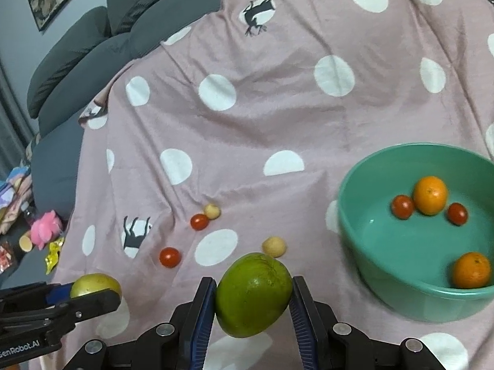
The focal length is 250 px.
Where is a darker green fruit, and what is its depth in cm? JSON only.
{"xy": [253, 295], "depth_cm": 9.9}
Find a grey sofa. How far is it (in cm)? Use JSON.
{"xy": [94, 38], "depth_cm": 55.7}
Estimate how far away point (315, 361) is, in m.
0.066
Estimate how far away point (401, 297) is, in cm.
15.1
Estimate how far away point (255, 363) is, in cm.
16.4
